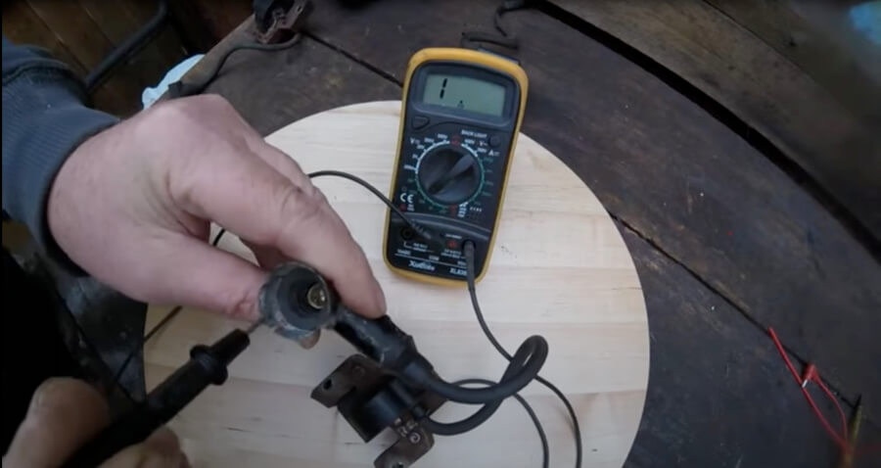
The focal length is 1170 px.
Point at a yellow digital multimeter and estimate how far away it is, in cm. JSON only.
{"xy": [453, 160], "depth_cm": 66.4}
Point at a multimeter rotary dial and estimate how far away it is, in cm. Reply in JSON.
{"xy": [449, 174], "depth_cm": 66.2}
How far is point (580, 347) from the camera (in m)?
0.679
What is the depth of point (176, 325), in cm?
68.1
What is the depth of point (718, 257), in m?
0.722
